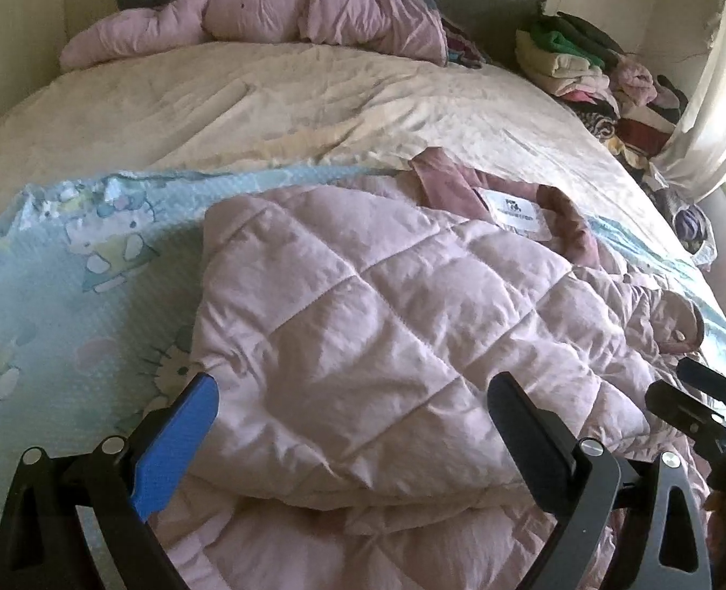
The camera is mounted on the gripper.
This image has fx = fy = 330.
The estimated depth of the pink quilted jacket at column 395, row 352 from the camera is 15cm.
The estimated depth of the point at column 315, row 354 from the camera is 14cm.
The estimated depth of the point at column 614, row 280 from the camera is 23cm.
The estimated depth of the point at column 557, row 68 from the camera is 100cm.
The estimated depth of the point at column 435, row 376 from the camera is 14cm.
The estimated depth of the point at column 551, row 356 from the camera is 16cm.
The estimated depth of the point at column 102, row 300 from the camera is 19cm.
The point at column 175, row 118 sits 40cm from the camera.
